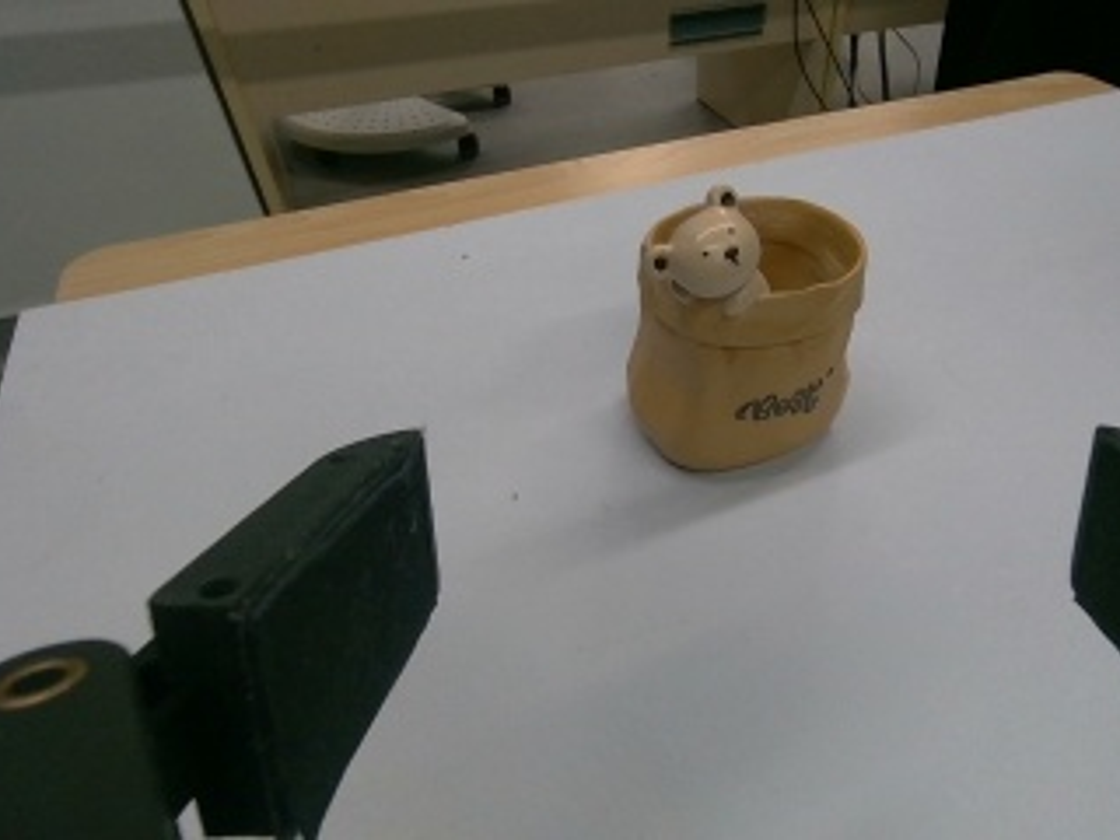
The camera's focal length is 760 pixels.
Hey, how wide's the small tan cup at (743, 334) (centimeters)? Tell me briefly.
=> Around 7.3 cm, I'd say.
Along whichever side is longest, how long is the small tan cup at (743, 334) (centimeters)? Tell me briefly.
=> Probably 10.4 cm.
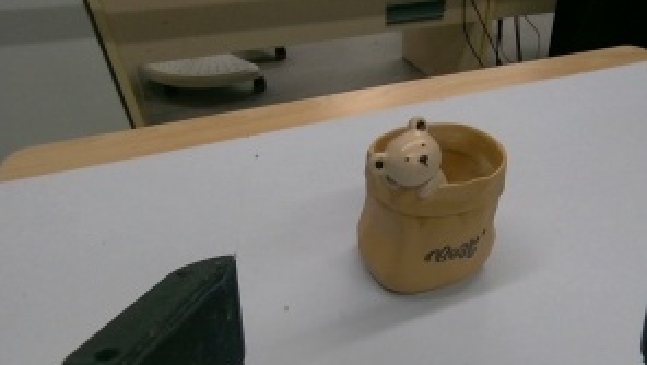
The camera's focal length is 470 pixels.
Hey, how wide's the tan bear pot at (431, 210) (centimeters)? Tell me briefly.
=> Around 7.5 cm, I'd say.
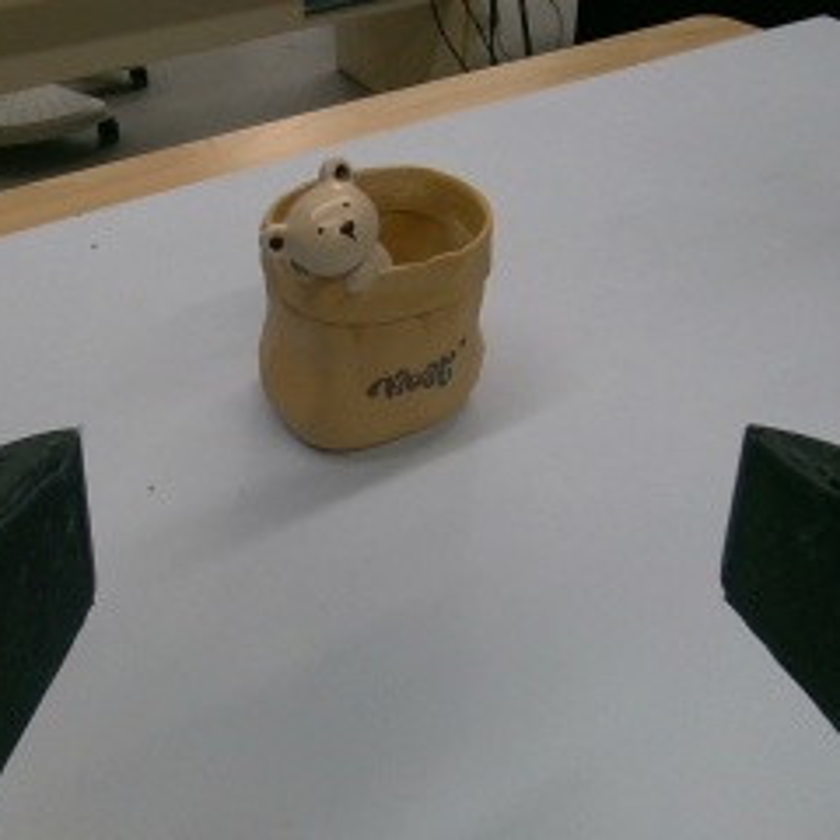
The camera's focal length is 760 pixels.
Hey, how wide's the cup at (376, 309) (centimeters)? Tell me briefly.
=> Around 7.2 cm, I'd say.
